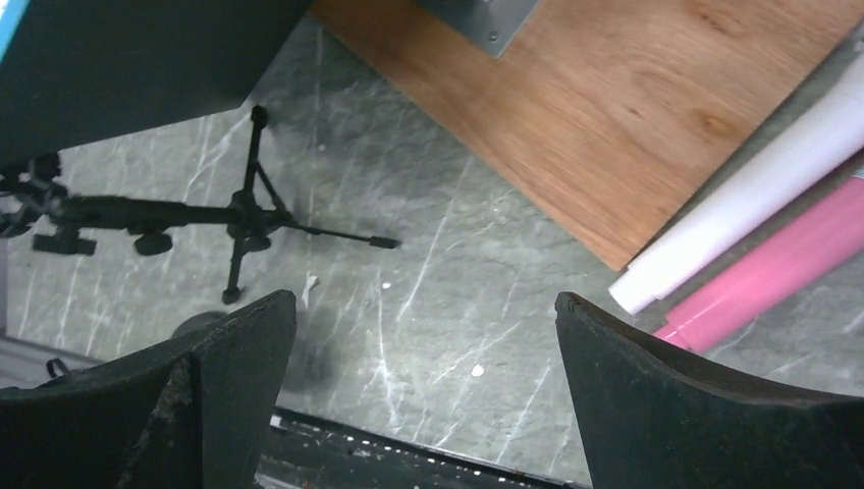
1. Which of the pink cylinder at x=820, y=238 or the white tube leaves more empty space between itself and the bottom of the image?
The white tube
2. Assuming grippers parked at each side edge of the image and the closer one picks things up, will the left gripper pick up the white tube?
No
